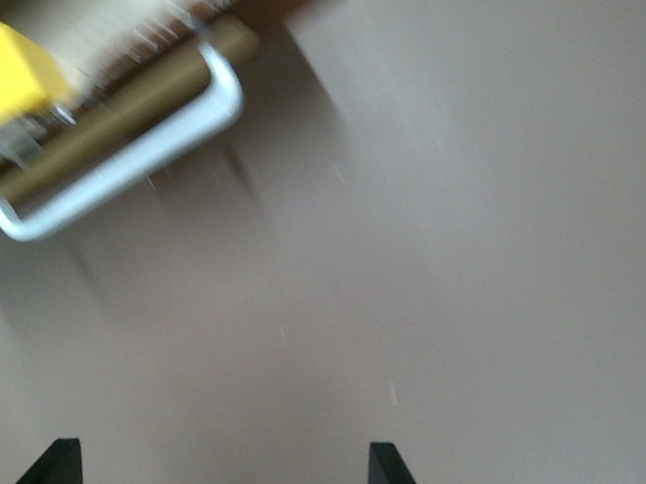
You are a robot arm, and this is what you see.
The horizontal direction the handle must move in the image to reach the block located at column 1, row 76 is left.
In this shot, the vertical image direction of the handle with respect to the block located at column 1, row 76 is down.
